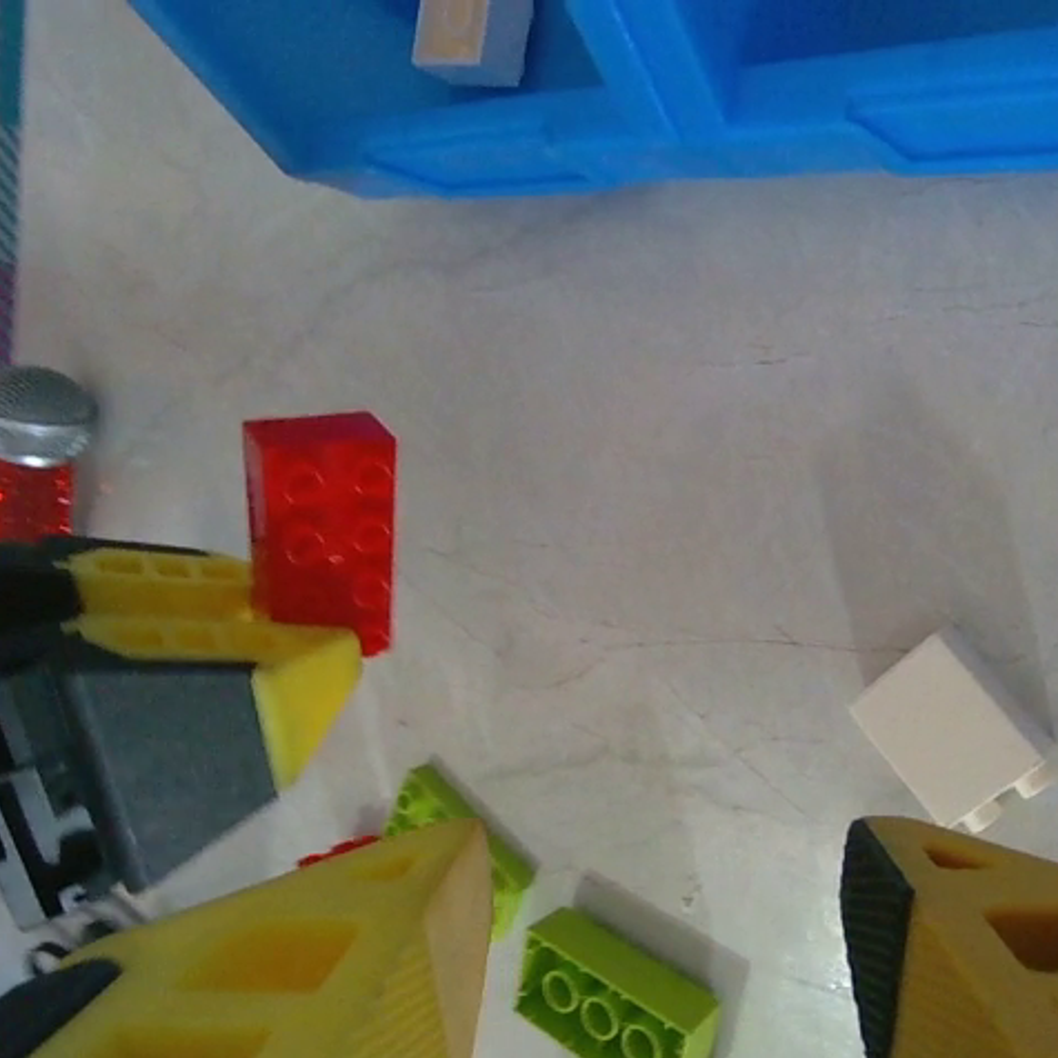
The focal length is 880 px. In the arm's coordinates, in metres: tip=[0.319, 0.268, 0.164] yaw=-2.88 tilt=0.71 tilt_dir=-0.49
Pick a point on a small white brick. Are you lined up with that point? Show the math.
Small white brick: at (943, 721)
Where the gripper would land if it went straight down: (971, 682)
Offset right in the image ≈ -0.007 m
Offset up in the image ≈ -0.010 m
Image right, in the arm's axes = (cos(yaw), sin(yaw)) = (cos(-2.88), sin(-2.88)) = (-0.966, -0.259)
Image up, in the arm's axes = (-sin(yaw), cos(yaw)) = (0.259, -0.966)
Move = offset right × image right + offset up × image up = -0.007 × (-0.966, -0.259) + (-0.010) × (0.259, -0.966) = (0.004, 0.011) m
Target = tip + move = (0.319, 0.268) + (0.004, 0.011) = (0.323, 0.279) m
Distance to move = √(0.004² + 0.011²) = 0.012 m
Lined up (within 0.02 m)? 0.012 < 0.02, so yes
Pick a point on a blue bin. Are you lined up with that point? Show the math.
Blue bin: at (643, 90)
Where the gripper would land if it went straight down: (971, 682)
Offset right in the image ≈ -0.053 m
Offset up in the image ≈ 0.132 m
Image right, in the arm's axes = (cos(yaw), sin(yaw)) = (cos(-2.88), sin(-2.88)) = (-0.966, -0.259)
Image up, in the arm's axes = (-sin(yaw), cos(yaw)) = (0.259, -0.966)
Move = offset right × image right + offset up × image up = -0.053 × (-0.966, -0.259) + 0.132 × (0.259, -0.966) = (0.085, -0.114) m
Target = tip + move = (0.319, 0.268) + (0.085, -0.114) = (0.404, 0.154) m
Distance to move = √(0.085² + (-0.114)²) = 0.142 m
Lined up (within 0.02 m)? 0.142 ≥ 0.02, so no
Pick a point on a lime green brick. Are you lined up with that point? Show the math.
Lime green brick: at (623, 1010)
Where the gripper would land if it went straight down: (971, 682)
Offset right in the image ≈ -0.105 m
Offset up in the image ≈ -0.109 m
Image right, in the arm's axes = (cos(yaw), sin(yaw)) = (cos(-2.88), sin(-2.88)) = (-0.966, -0.259)
Image up, in the arm's axes = (-sin(yaw), cos(yaw)) = (0.259, -0.966)
Move = offset right × image right + offset up × image up = -0.105 × (-0.966, -0.259) + (-0.109) × (0.259, -0.966) = (0.073, 0.132) m
Target = tip + move = (0.319, 0.268) + (0.073, 0.132) = (0.392, 0.400) m
Distance to move = √(0.073² + 0.132²) = 0.151 m
Lined up (within 0.02 m)? 0.151 ≥ 0.02, so no
